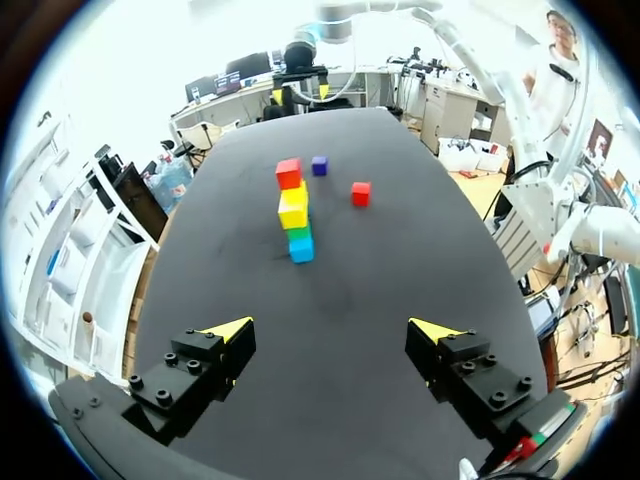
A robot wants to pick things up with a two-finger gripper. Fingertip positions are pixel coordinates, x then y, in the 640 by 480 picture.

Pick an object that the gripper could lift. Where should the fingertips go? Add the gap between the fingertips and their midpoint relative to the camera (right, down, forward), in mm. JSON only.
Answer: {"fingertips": [[271, 222], [321, 212]], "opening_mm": 71, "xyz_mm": [-47, -38, 290]}

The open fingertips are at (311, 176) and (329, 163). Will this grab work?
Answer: Yes

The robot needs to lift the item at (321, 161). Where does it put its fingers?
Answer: [[309, 169], [332, 169]]

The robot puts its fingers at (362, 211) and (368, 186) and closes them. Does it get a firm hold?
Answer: Yes

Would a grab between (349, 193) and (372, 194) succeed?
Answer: Yes

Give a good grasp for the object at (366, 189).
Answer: [[346, 197], [374, 198]]

